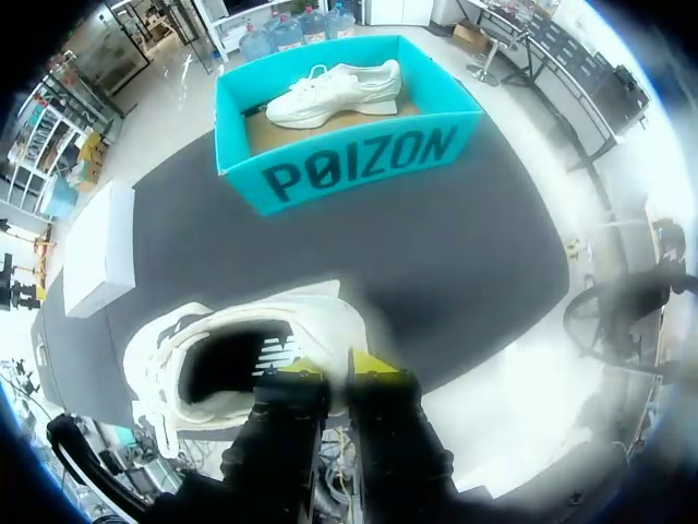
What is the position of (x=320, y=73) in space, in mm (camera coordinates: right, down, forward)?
(-44, -396, 353)

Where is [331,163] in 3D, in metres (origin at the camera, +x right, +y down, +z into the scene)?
(-0.015, -0.147, 0.309)

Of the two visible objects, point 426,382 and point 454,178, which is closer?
point 426,382

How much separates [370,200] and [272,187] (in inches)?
6.79

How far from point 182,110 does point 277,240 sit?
0.62 meters

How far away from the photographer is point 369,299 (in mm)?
370

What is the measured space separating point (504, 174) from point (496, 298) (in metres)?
0.28

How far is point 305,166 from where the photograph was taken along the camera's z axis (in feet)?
0.98

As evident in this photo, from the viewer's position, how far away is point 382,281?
0.37 metres

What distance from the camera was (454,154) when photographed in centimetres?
36.8

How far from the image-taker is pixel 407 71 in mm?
366

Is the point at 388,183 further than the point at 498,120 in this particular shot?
No

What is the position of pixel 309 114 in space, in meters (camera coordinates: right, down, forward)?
(-0.065, -0.302, 0.387)

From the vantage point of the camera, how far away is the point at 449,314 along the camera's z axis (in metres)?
0.36

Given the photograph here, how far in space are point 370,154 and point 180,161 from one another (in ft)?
1.58

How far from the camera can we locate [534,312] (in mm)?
350

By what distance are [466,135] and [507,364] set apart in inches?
21.05

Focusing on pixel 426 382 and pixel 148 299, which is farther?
pixel 148 299

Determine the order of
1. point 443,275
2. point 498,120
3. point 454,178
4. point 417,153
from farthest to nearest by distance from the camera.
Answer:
point 498,120 → point 454,178 → point 443,275 → point 417,153

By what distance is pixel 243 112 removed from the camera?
0.42 m

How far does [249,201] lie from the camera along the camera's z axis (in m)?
0.34

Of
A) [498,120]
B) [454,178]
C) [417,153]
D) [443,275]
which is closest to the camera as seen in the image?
[417,153]

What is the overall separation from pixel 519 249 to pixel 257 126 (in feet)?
2.04
